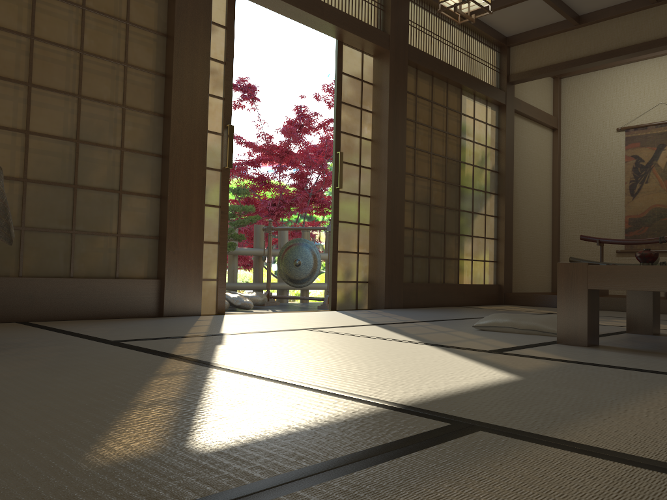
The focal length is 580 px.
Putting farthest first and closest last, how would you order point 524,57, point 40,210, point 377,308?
point 524,57, point 377,308, point 40,210

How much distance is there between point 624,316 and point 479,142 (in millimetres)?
2377

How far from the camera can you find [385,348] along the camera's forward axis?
217cm

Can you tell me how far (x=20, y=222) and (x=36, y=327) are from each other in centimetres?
66

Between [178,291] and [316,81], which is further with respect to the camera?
[316,81]

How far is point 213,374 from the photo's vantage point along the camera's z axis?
1.52 m

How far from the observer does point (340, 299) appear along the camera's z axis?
189 inches

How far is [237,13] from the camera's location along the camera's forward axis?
1121 cm

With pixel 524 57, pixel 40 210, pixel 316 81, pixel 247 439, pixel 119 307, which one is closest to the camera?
pixel 247 439

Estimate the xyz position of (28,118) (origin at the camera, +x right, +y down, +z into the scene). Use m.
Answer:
(-1.58, -0.68, 2.99)

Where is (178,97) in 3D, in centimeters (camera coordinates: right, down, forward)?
(-94, -93, 352)

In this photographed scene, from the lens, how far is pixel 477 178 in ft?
20.2

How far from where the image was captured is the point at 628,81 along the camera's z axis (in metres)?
6.89

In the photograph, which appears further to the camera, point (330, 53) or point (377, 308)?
point (330, 53)

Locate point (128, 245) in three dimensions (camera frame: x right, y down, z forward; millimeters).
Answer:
(-1197, -25, 3374)

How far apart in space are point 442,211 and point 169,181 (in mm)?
3015

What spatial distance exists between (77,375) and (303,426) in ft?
2.43

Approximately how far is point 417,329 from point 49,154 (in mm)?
2155

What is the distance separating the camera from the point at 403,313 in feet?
14.2

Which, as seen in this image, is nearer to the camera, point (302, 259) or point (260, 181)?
point (302, 259)

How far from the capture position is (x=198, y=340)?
229 cm

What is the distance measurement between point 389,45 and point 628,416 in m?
4.36

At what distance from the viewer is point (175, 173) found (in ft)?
11.5
